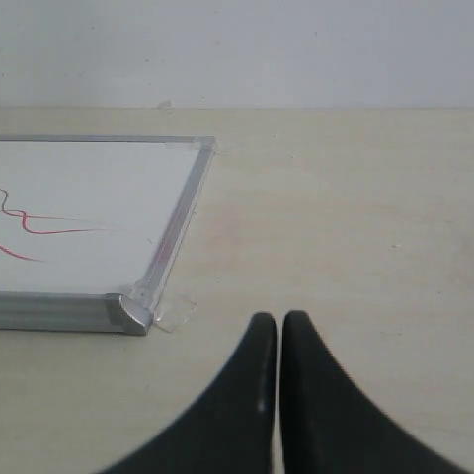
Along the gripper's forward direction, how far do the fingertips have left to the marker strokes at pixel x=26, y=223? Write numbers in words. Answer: Thirty centimetres.
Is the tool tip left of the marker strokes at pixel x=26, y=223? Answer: No.
